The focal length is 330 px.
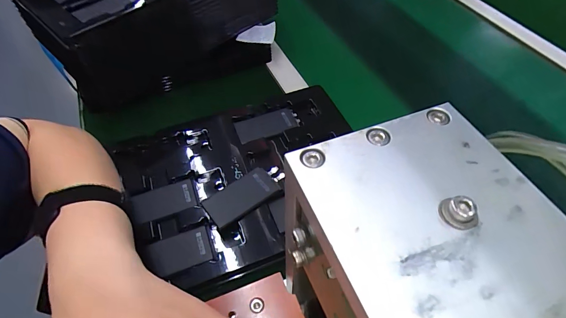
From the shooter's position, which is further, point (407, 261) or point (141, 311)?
point (141, 311)

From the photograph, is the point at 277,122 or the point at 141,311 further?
the point at 277,122

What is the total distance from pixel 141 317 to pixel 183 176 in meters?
0.242

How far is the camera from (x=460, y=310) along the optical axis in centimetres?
9.7

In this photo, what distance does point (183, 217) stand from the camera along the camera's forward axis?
1.235 feet

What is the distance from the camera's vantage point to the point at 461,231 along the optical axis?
0.370 feet

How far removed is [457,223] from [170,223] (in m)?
0.327

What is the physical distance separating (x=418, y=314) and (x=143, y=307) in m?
0.155

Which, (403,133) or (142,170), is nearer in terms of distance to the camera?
(403,133)

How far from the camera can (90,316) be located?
0.188 metres

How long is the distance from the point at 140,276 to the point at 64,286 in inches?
1.73

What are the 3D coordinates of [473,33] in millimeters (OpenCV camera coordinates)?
(513, -338, 898)

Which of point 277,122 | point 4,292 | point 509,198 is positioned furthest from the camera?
point 277,122

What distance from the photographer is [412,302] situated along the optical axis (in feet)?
0.324

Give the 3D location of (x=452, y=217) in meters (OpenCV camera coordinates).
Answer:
(0.058, 0.020, 0.114)

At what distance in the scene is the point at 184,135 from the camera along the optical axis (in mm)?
451

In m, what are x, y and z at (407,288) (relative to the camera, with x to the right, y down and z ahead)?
(0.038, 0.039, 0.101)

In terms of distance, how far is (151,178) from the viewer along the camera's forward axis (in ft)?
1.361

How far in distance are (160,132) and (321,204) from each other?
39.2 centimetres

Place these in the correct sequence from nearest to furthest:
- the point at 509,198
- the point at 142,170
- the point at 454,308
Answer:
the point at 454,308 < the point at 509,198 < the point at 142,170

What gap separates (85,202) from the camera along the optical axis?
0.257 meters

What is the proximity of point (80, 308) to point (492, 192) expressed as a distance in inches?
8.63

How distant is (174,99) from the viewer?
48.6 cm
